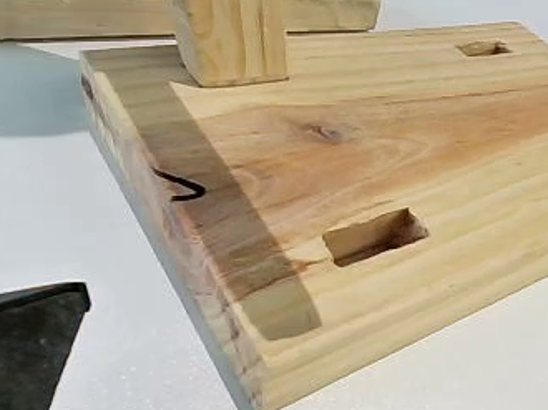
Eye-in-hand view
(1) The point at (494, 385) and the board located at (419, 165): which of them is farther from the lens?
Solution: The board located at (419, 165) is the farther one.
(2) Which is closer to where the photo was taken from, the point at (464, 407) or the point at (27, 52)?
Solution: The point at (464, 407) is the nearer one.
(3) Which of the point at (216, 284) and the point at (414, 100) is at the greater distance from the camera?
Solution: Probably the point at (414, 100).
(4) What's the depth to the point at (253, 185)?
Solution: It's roughly 5.9 in from the lens.
(5) I'd like the distance from the camera to the point at (158, 334).
Solution: The camera is 5.5 in from the point at (158, 334).
(6) Please determine how far apart the board located at (419, 165) and the point at (414, 100) are.
Solution: About 1.6 in, straight-line.
